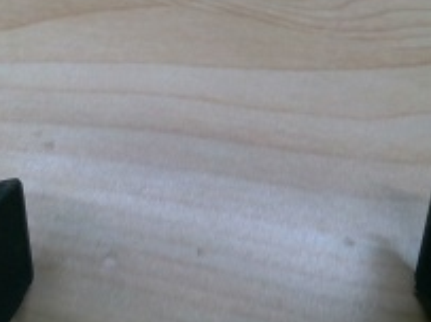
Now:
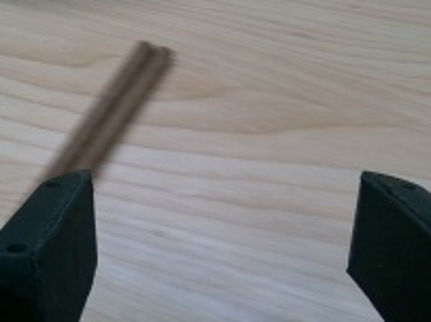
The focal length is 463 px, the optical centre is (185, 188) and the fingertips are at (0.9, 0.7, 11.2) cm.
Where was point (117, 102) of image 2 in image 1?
out of view
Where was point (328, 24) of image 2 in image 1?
out of view
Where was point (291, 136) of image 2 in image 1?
[40, 29]
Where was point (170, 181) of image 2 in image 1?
out of view
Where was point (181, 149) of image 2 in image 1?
out of view
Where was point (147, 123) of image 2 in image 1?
out of view
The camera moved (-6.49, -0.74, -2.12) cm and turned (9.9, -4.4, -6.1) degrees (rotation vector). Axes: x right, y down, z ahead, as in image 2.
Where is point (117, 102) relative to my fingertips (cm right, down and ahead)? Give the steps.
In image 1: out of view, so can't triangulate
Depth by eye ≈ 17.3 cm
Right of the camera = (x − centre x) × depth / focal length = (117 − 185) × 17.3 / 463 = -2.5 cm
Down from the camera = (y − centre y) × depth / focal length = (102 − 188) × 17.3 / 463 = -3.2 cm
From the fingertips = (right, down, depth) − fingertips = (-2.5, -3.2, 17.3) − (0.9, 0.7, 11.2) = (-3.4, -3.9, 6.1) cm
Would closing now pinch that exact spot? no
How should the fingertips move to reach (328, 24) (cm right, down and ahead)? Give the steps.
In image 1: out of view, so can't triangulate
Depth by eye ≈ 20.2 cm
Right of the camera = (x − centre x) × depth / focal length = (328 − 185) × 20.2 / 463 = 6.2 cm
Down from the camera = (y − centre y) × depth / focal length = (24 − 188) × 20.2 / 463 = -7.2 cm
From the fingertips = (right, down, depth) − fingertips = (6.2, -7.2, 20.2) − (0.9, 0.7, 11.2) = (5.3, -7.9, 9.0) cm
Would closing now pinch that exact spot? no
